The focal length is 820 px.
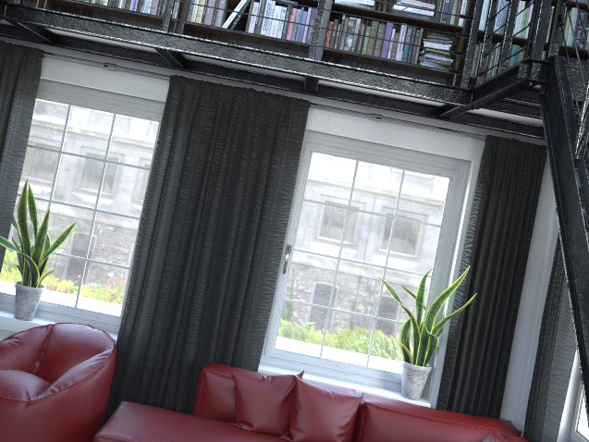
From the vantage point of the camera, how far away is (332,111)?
5406 millimetres

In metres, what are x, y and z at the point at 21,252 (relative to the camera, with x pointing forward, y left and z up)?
(5.25, 1.75, -0.20)

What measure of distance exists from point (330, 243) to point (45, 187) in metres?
1.99

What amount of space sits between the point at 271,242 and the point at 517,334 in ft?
5.61

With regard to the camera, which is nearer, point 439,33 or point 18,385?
point 18,385

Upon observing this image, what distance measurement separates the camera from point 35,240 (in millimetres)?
5305

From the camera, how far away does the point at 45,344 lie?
5.16 meters

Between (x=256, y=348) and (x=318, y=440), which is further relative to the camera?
(x=256, y=348)

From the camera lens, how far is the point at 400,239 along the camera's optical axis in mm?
5590

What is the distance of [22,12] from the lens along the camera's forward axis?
4.46 m

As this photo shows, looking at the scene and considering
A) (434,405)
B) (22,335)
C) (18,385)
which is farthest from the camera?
(434,405)

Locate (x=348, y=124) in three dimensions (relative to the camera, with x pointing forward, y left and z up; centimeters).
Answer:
(541, -36, 64)

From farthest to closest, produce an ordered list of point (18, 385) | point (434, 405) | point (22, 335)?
point (434, 405), point (22, 335), point (18, 385)

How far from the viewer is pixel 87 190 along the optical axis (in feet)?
18.3

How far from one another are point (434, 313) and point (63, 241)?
247cm

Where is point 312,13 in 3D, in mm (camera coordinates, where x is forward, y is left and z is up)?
(5113, -113, 1317)

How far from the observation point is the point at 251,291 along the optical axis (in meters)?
5.40

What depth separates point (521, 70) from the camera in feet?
11.1

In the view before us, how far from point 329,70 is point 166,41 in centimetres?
92

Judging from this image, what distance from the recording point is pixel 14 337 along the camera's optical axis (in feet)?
16.8

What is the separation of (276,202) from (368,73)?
47.5 inches

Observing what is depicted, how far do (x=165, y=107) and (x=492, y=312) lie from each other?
2497 mm
